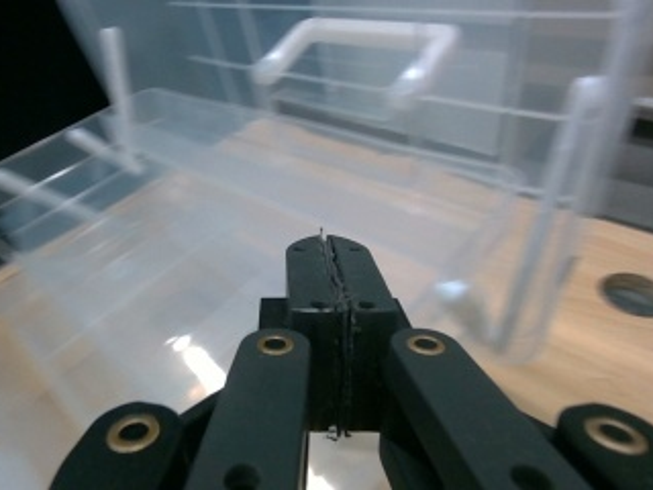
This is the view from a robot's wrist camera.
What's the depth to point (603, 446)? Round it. ~0.06 m.
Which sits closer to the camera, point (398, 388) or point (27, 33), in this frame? Point (398, 388).
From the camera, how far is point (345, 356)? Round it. ~0.08 m.
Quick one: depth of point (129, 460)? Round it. ~0.05 m.
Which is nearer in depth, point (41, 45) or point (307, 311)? Point (307, 311).
